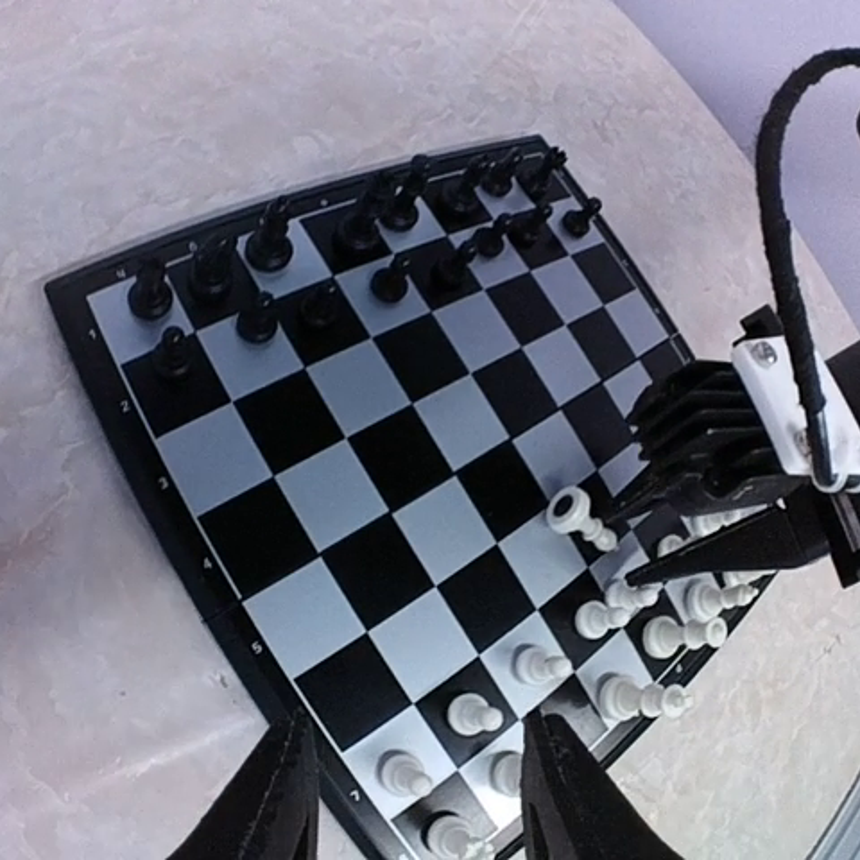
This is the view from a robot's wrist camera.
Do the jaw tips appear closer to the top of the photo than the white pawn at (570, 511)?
No.
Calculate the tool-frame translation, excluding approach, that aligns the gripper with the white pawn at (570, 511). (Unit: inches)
2.5 in to the right and 2.0 in down.
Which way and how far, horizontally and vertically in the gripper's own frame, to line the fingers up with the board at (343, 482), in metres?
0.025 m to the left and 0.031 m down.
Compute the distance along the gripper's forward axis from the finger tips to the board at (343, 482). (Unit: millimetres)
137 mm.
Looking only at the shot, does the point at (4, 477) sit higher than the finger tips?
Yes.
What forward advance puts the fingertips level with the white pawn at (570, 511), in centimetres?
14.5 cm.
